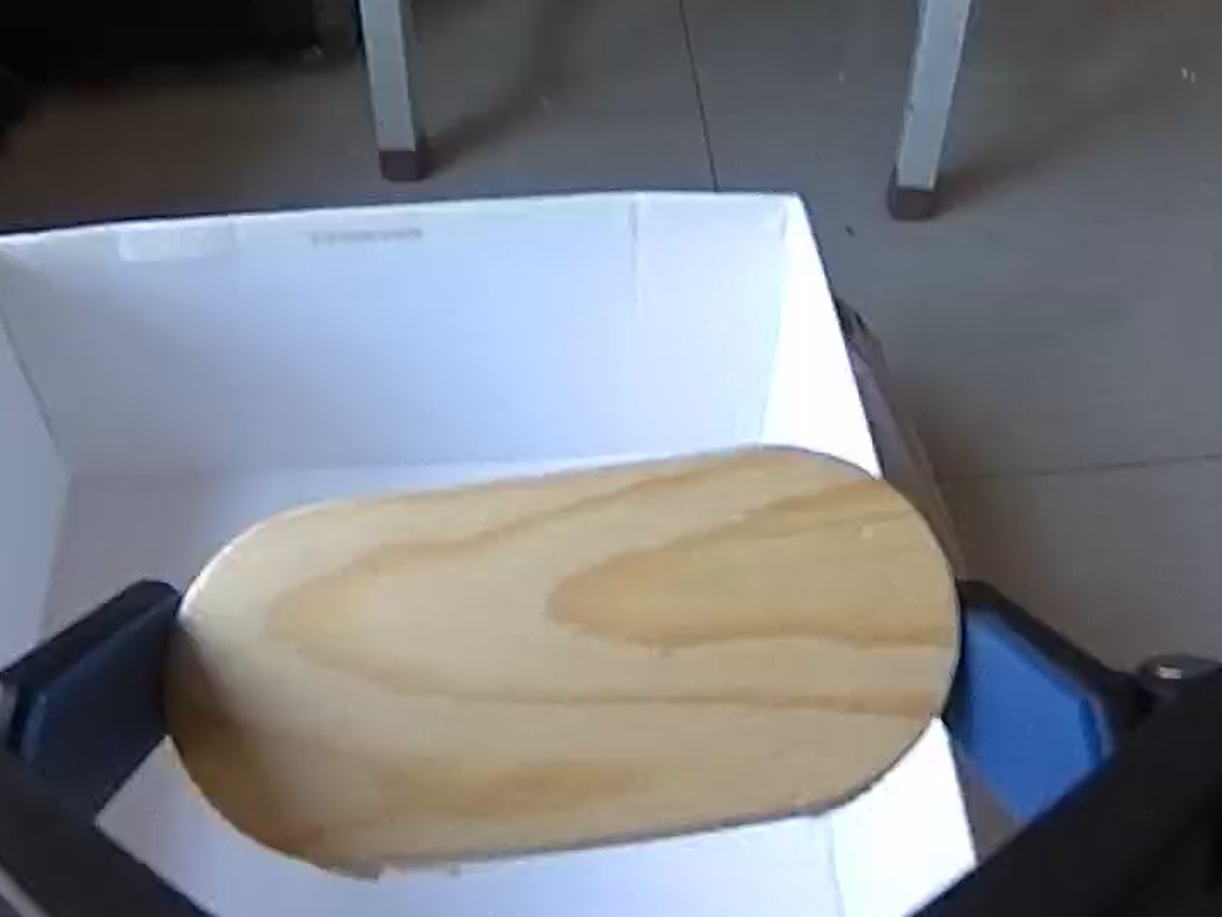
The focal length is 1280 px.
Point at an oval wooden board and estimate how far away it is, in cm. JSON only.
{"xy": [614, 653], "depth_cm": 10.7}
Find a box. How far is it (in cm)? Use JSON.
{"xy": [119, 398], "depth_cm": 43.2}
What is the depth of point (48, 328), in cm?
41.3
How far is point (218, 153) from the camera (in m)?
0.920
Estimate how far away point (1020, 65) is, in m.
0.875
